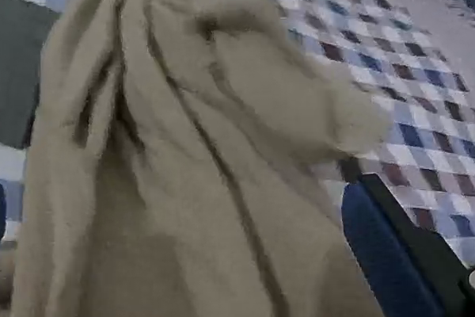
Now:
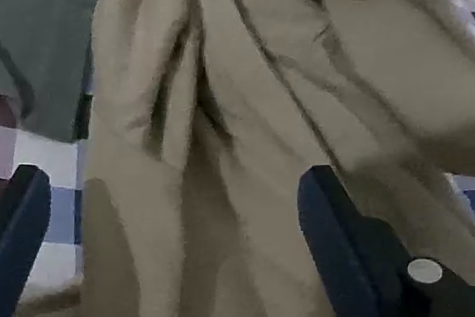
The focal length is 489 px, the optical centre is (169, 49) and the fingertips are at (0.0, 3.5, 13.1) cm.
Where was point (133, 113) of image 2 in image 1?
[65, 115]
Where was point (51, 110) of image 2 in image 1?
[6, 122]
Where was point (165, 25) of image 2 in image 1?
[94, 57]
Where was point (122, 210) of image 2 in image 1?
[51, 199]
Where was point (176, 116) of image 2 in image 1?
[98, 123]
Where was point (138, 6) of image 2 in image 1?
[76, 44]
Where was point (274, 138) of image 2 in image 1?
[173, 143]
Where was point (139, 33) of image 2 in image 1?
[75, 62]
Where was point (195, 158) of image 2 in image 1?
[112, 156]
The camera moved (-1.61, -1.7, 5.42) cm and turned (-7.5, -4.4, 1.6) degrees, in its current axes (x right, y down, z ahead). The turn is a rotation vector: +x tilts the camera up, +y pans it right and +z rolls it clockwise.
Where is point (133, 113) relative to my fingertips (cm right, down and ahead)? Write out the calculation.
In image 1: (65, 115)
Lens distortion: small
Corrected for the turn = (65, 115) rotated by (7.5, 4.4, -1.6) degrees = (105, 52)
Shift in y = 52 - 113 = -61 px
Pixels from centre = 52 - 49 = 3 px
Depth = (focal length * move down - pixels from centre * move ahead) / shift = (489 * (-1.7) - 3 * 5.42) / (-61) = (-831.3 - 16.26) / (-61) = -847.56 / (-61) = 13.9 cm
Right of the camera = (x - centre x) * depth / focal length = (133 - 169) * 13.9 / 489 = -1.0 cm
Down from the camera = (y - centre y) * depth / focal length = (113 - 49) * 13.9 / 489 = 1.8 cm
Offset = (right, down, depth) - fingertips = (-1.0, 1.8, 13.9) - (0.0, 3.5, 13.1) = (-1.0, -1.7, 0.8) cm
Between the fingers? maybe
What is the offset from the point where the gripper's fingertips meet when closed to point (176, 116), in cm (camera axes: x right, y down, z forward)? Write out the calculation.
In image 1: (98, 123)
Lens distortion: small
Corrected for the turn = (98, 123) rotated by (7.5, 4.4, -1.6) degrees = (138, 59)
Shift in y = 59 - 116 = -57 px
Pixels from centre = 59 - 49 = 10 px
Depth = (focal length * move down - pixels from centre * move ahead) / shift = (489 * (-1.7) - 10 * 5.42) / (-57) = (-831.3 - 54.2) / (-57) = -885.5 / (-57) = 15.5 cm
Right of the camera = (x - centre x) * depth / focal length = (176 - 169) * 15.5 / 489 = 0.2 cm
Down from the camera = (y - centre y) * depth / focal length = (116 - 49) * 15.5 / 489 = 2.1 cm
Offset = (right, down, depth) - fingertips = (0.2, 2.1, 15.5) - (0.0, 3.5, 13.1) = (0.2, -1.4, 2.4) cm
Between the fingers? no
